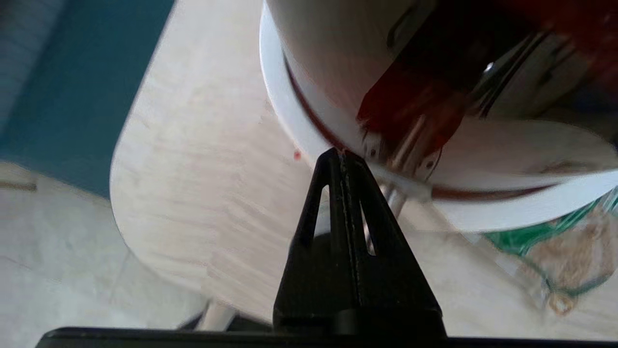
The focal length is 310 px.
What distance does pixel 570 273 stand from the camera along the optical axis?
0.279 metres

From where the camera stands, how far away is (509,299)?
0.320 meters

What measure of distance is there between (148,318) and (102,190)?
0.703 meters

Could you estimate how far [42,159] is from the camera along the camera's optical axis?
29.22 inches

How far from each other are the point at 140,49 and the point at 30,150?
0.365 m

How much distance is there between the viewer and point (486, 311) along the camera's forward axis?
322 millimetres

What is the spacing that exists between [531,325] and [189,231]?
0.389 metres

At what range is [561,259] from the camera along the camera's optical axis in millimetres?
279

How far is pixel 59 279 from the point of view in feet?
4.158

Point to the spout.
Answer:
(400, 194)

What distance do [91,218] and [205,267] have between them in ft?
3.869

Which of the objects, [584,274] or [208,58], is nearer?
[584,274]

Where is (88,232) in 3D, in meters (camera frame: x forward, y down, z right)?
(1.267, 0.224, -0.906)

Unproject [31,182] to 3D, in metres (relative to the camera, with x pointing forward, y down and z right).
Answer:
(1.287, 0.020, -1.160)

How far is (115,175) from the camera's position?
15.90 inches

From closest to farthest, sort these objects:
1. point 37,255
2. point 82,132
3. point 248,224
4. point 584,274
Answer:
point 584,274
point 248,224
point 82,132
point 37,255

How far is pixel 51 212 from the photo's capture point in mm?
1278

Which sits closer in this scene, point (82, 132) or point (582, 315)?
point (582, 315)
